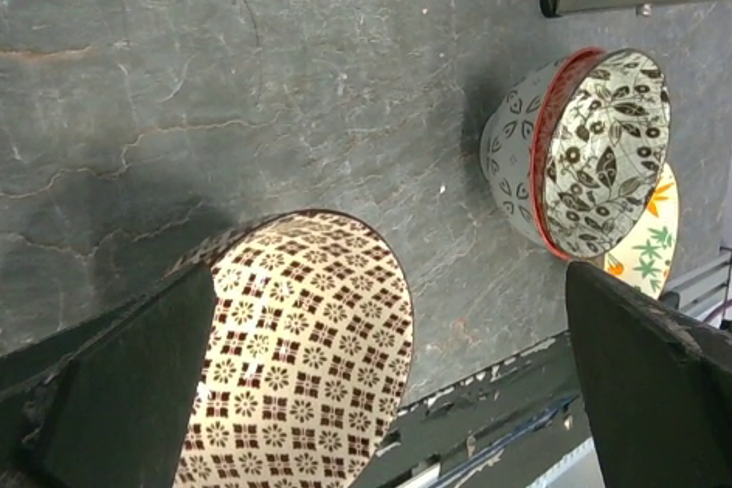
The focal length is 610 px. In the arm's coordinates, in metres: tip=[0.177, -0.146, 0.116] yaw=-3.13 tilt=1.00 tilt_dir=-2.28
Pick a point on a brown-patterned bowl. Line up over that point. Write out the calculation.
Brown-patterned bowl: pixel (304, 372)
Where the gripper would land: (257, 232)
Error right in the picture ≈ 0.041 m
Error up in the picture ≈ -0.075 m
Picture right, in the arm's axes = (cos(yaw), sin(yaw)) = (cos(-3.13), sin(-3.13)) = (-1.000, -0.012)
Picture up, in the arm's axes = (-sin(yaw), cos(yaw)) = (0.012, -1.000)
Move = error right × picture right + error up × picture up = 0.041 × (-1.000, -0.012) + (-0.075) × (0.012, -1.000) = (-0.042, 0.075) m
Goal = tip + move = (0.177, -0.146) + (-0.042, 0.075) = (0.135, -0.071) m
Length of the move = √((-0.042)² + 0.075²) = 0.086 m
Lined up before the move (within 0.02 m)? 0.086 ≥ 0.02, so no
